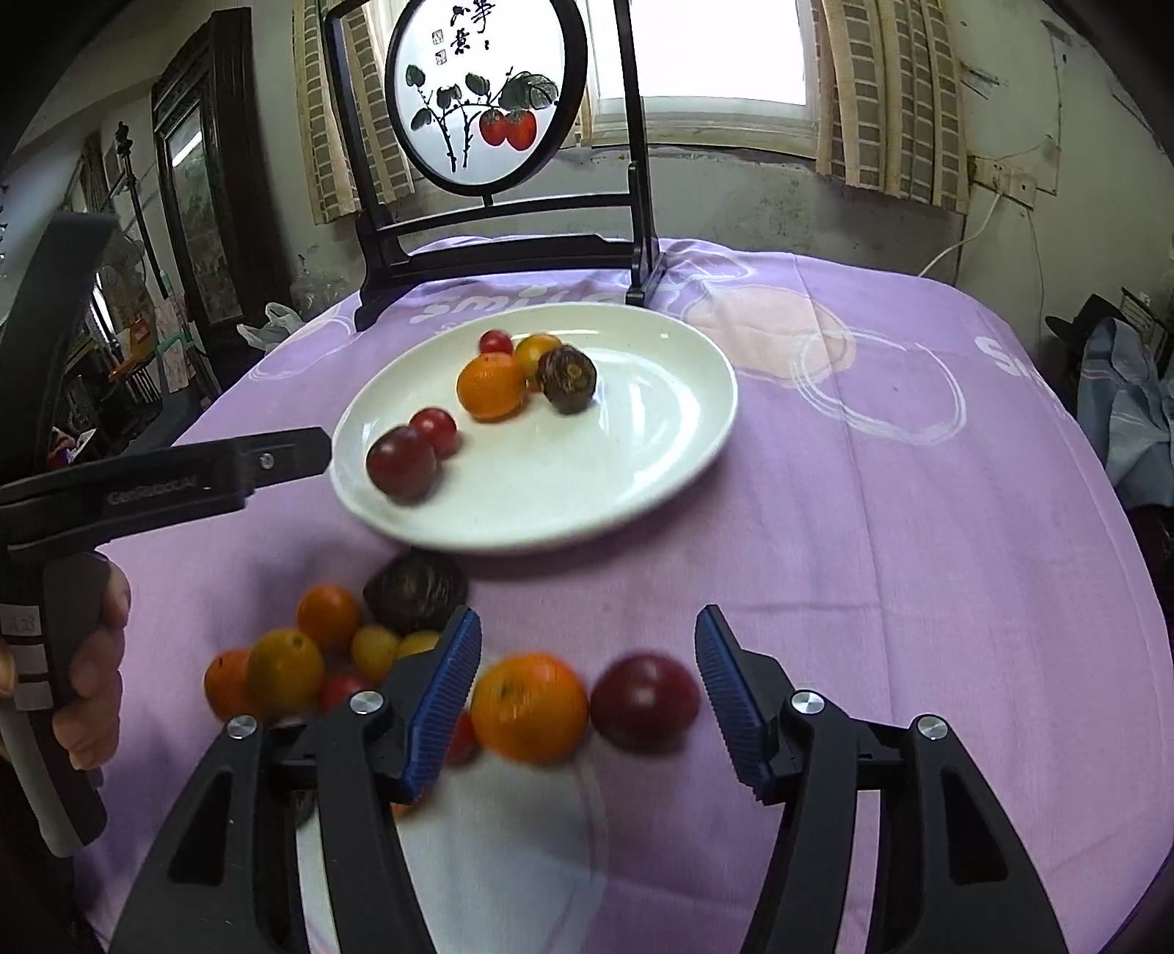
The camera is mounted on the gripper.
Query: The black stand located at (393, 273) would end up on which side, right or left, if the picture were turned through 360°?
Result: Left
Query: After a quarter turn clockwise of the image, which of the orange located at (527, 707) or the dark brown fruit located at (564, 369) lies closer to the right edge?
Result: The dark brown fruit
